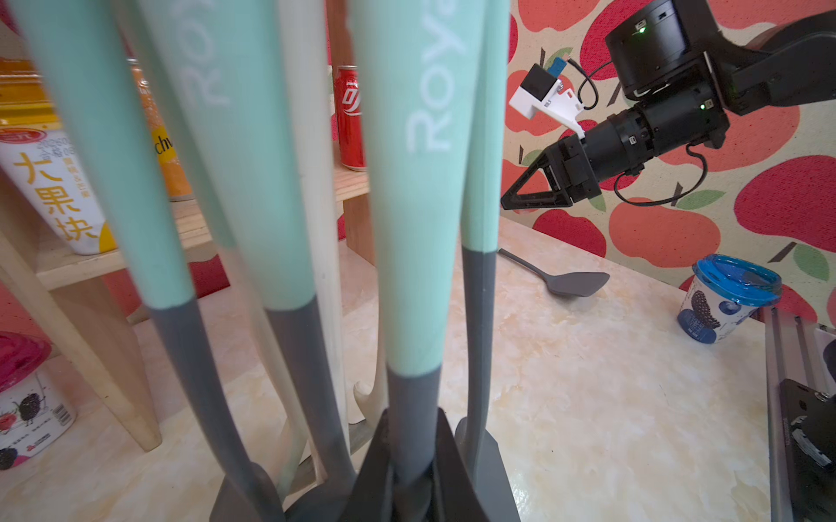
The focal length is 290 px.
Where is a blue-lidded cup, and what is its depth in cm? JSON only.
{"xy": [733, 287], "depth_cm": 41.8}
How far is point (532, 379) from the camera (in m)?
0.40
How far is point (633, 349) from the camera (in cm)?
44.6
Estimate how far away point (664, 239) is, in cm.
61.7
